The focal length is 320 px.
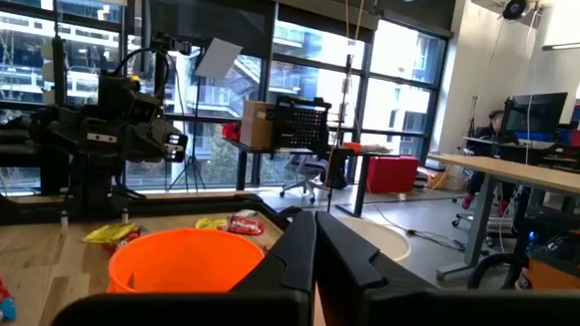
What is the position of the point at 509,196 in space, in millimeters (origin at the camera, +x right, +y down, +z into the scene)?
(2514, 390, 3699)

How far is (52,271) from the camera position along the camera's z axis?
0.460 meters

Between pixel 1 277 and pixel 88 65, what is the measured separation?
3039 millimetres

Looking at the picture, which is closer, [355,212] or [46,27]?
[46,27]

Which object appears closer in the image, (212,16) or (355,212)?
(212,16)

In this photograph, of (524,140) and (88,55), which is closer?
(88,55)

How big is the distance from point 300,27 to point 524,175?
8.786 ft

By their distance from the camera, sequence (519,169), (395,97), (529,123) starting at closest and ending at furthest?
(519,169), (529,123), (395,97)

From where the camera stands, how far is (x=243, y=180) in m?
2.917

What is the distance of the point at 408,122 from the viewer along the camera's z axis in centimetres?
472.3

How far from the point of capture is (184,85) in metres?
3.454

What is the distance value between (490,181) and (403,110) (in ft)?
7.815

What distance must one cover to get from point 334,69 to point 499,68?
2.553m

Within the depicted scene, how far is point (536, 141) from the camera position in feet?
9.883

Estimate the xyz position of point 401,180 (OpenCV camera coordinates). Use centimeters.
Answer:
(162.0, 26.2, 470.6)

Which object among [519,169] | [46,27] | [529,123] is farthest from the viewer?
[529,123]

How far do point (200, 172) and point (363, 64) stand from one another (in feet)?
7.986

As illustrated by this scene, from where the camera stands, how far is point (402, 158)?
15.131ft

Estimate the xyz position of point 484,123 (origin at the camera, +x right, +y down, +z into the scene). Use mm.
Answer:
(2860, -585, 4773)

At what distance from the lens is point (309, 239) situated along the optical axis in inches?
3.21

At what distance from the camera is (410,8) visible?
13.718 feet

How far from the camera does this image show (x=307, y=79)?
3.892 metres

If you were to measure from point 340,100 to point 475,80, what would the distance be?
7.119ft
